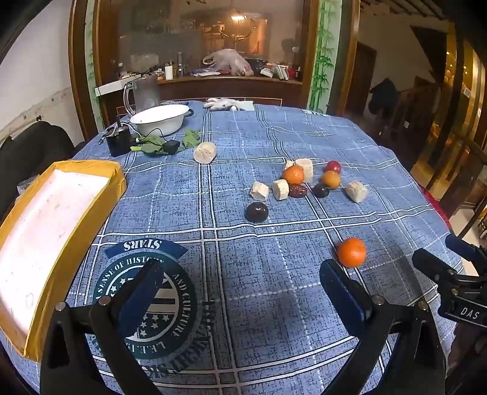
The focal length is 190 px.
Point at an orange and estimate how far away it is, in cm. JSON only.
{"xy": [352, 251], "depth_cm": 15.8}
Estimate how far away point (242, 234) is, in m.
0.191
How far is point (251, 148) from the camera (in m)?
0.339
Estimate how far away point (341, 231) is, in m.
0.202
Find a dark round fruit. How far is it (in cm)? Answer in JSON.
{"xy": [257, 211], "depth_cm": 20.4}
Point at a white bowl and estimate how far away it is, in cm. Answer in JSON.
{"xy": [171, 121], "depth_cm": 34.5}
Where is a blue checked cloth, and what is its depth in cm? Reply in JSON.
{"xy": [279, 338], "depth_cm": 11.4}
